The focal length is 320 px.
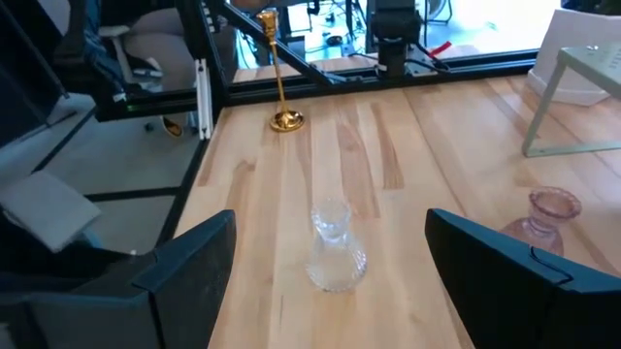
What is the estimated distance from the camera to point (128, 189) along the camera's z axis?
178.5 centimetres

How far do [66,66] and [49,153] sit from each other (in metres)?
2.123

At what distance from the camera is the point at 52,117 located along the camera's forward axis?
265.3 centimetres

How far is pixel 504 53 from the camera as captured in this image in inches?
25.96

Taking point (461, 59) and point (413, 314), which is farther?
point (461, 59)

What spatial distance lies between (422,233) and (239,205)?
248 mm

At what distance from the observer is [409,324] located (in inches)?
11.83

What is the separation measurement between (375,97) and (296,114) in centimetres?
16.3

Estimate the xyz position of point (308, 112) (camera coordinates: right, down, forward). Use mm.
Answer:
(-2, -117, 616)

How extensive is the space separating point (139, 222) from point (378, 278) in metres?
1.553

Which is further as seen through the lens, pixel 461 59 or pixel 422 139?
pixel 461 59

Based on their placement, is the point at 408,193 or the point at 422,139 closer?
the point at 408,193

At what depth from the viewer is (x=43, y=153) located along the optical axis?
7.351 feet

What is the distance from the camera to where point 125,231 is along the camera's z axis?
154.0cm

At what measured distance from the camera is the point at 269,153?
1.740 feet

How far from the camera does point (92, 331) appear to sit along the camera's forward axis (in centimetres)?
4.3

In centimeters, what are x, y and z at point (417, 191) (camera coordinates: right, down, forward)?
(14.7, 2.6, 42.7)

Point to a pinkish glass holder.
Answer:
(545, 215)
